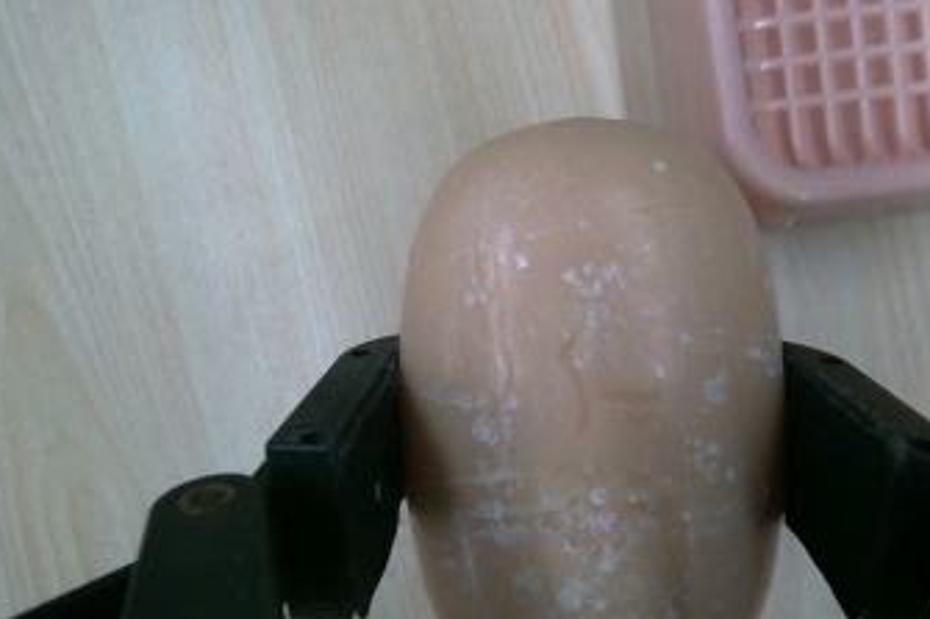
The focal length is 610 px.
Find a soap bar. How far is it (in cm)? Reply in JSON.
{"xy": [589, 337], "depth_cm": 7.2}
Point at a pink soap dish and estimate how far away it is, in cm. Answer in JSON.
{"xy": [873, 106], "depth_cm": 12.6}
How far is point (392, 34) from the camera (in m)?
0.16
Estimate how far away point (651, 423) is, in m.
0.07
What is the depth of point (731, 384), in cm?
7.6
